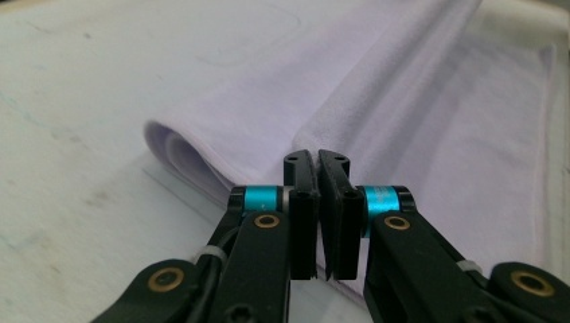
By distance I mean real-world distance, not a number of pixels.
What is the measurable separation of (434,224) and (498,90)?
19.4 cm

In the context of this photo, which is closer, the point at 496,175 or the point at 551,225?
the point at 551,225

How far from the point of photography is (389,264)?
0.208ft

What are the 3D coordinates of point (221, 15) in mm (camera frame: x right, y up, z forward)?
(-73, 166, 331)

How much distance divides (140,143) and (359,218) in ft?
0.553

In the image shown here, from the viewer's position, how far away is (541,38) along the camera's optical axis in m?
0.380

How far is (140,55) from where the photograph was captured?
263 mm

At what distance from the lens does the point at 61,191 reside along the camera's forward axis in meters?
0.167

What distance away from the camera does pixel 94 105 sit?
0.216 metres

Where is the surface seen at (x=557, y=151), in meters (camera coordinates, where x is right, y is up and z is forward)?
(0.222, 0.008, 0.237)

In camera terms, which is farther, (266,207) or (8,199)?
(8,199)

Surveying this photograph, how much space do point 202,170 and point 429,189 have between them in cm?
15.0

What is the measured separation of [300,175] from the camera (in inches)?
3.69

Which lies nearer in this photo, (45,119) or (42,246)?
(42,246)

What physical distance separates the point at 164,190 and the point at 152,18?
232 mm

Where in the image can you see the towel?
[403, 101]

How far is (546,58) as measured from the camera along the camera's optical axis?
344 mm

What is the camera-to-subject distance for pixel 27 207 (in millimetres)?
159
